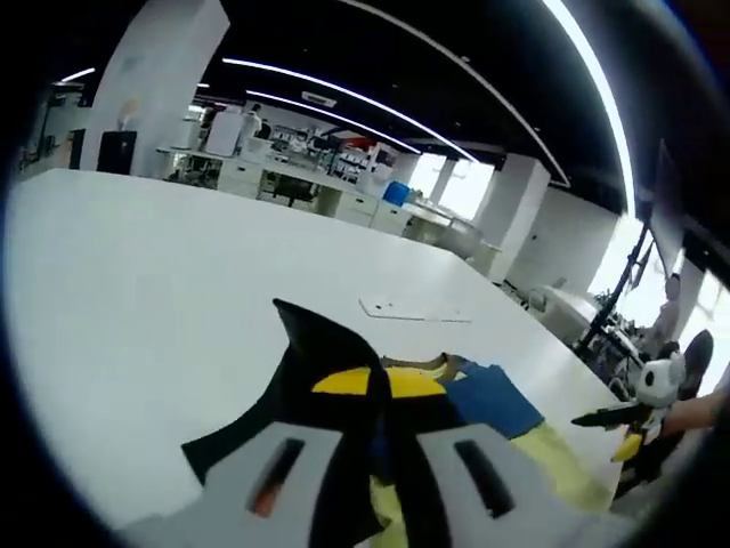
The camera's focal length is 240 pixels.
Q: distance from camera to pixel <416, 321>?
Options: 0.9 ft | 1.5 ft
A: 1.5 ft
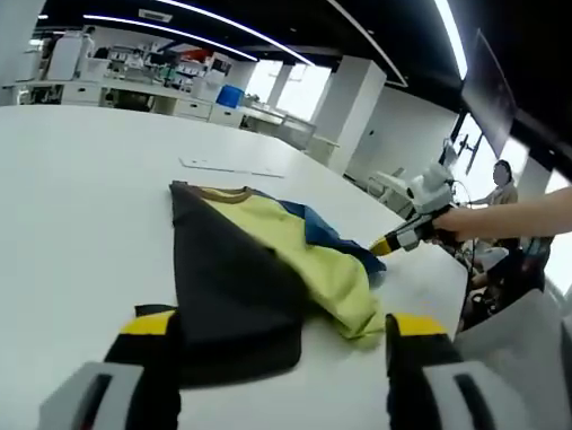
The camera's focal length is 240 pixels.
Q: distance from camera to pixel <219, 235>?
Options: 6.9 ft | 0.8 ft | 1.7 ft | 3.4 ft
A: 0.8 ft
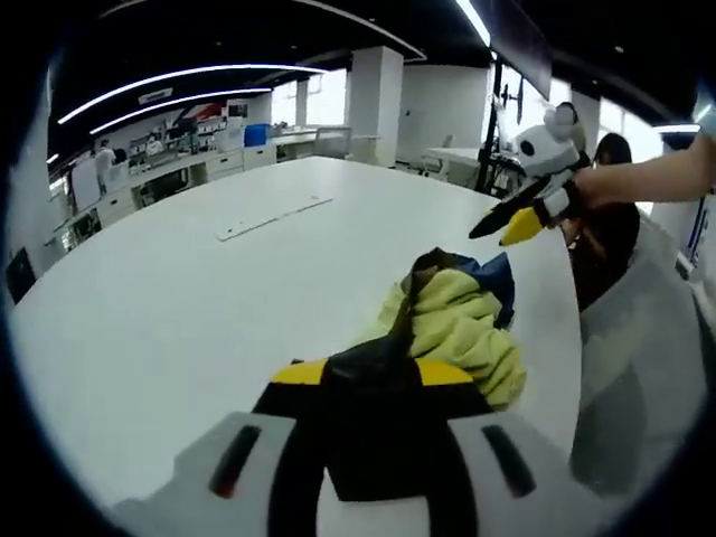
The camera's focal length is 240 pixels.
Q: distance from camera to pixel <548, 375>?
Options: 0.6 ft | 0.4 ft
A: 0.6 ft
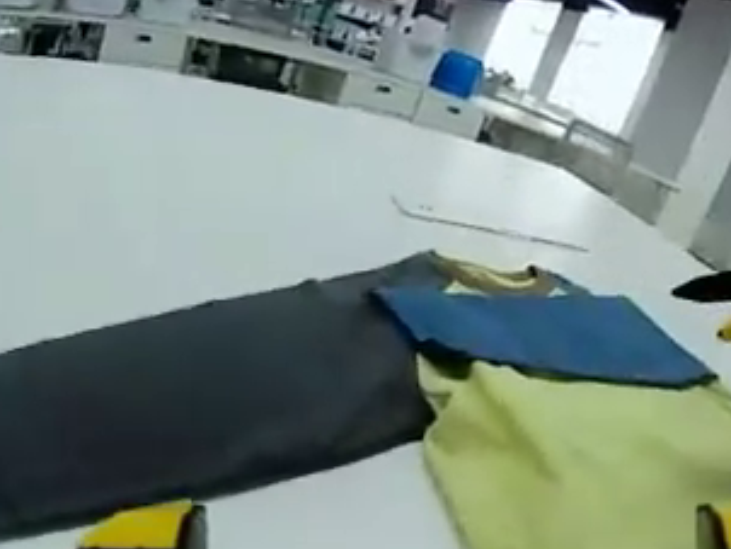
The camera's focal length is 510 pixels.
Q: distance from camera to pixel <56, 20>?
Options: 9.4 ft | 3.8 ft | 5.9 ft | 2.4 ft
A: 5.9 ft
